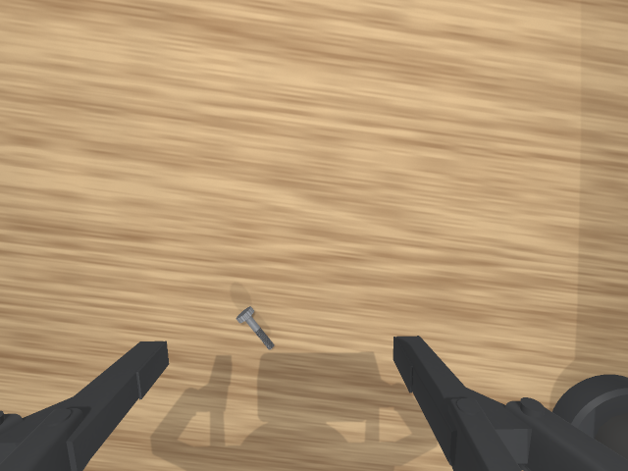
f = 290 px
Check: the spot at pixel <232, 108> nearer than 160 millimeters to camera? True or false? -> false
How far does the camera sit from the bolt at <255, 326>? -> approximately 228 millimeters
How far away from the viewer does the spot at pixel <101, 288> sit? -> approximately 232 millimeters
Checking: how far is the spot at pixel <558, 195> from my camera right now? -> approximately 222 millimeters
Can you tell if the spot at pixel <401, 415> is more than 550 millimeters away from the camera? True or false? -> false
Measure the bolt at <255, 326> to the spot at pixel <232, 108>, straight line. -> approximately 164 millimeters
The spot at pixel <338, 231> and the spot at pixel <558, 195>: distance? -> approximately 170 millimeters
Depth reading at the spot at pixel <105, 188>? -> approximately 219 millimeters
